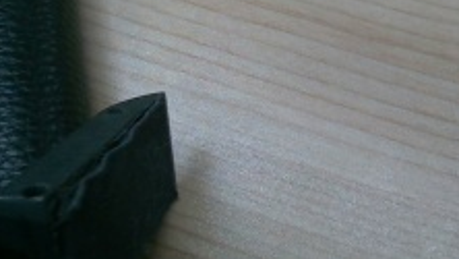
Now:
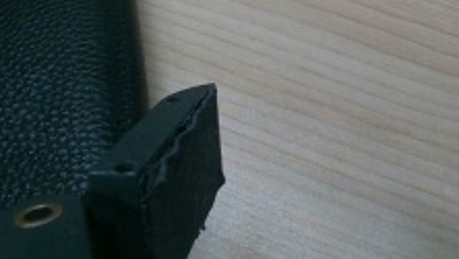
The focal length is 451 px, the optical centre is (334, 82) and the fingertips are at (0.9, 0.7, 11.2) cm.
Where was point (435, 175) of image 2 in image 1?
[444, 95]
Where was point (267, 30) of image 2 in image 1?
out of view
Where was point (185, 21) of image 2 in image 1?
out of view
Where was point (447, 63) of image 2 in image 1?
out of view
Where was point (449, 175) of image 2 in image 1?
out of view
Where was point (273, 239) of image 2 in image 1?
[241, 184]
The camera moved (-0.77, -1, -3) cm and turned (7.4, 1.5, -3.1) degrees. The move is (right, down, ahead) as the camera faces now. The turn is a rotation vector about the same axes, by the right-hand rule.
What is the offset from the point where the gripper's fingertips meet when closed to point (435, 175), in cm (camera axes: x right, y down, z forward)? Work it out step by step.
Match in image 1: (444, 95)
Lens distortion: small
Without the rotation = (444, 95) rotated by (-7.4, -1.5, 3.1) degrees = (430, 159)
Parallax in y = 159 - 175 = -16 px
Pixels from centre = 159 - 82 = 77 px
Depth = (focal length × move down - pixels from centre × move ahead) / parallax = (451 × (-1) - 77 × (-3)) / (-16) = (-451 - (-231)) / (-16) = -220 / (-16) = 13.8 cm
Right of the camera = (x - centre x) × depth / focal length = (435 - 334) × 13.8 / 451 = 3.1 cm
Down from the camera = (y - centre y) × depth / focal length = (175 - 82) × 13.8 / 451 = 2.8 cm
Offset = (right, down, depth) - fingertips = (3.1, 2.8, 13.8) - (0.9, 0.7, 11.2) = (2.2, 2.1, 2.6) cm
Is that point where the fingertips would close? no
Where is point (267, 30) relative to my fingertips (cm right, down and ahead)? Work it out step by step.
Match in image 1: out of view, so can't triangulate
Depth by eye ≈ 16.7 cm
Right of the camera = (x - centre x) × depth / focal length = (267 - 334) × 16.7 / 451 = -2.5 cm
Down from the camera = (y - centre y) × depth / focal length = (30 - 82) × 16.7 / 451 = -1.9 cm
Offset = (right, down, depth) - fingertips = (-2.5, -1.9, 16.7) - (0.9, 0.7, 11.2) = (-3.4, -2.6, 5.5) cm
Is that point where the fingertips would close? no
